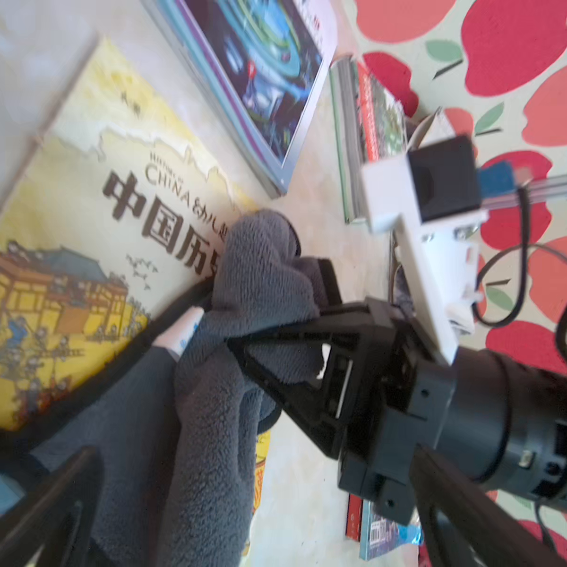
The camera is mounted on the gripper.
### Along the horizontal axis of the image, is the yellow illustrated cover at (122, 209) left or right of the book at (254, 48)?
left

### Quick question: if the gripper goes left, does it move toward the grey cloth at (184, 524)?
Yes.

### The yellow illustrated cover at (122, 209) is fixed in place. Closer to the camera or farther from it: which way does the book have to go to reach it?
closer

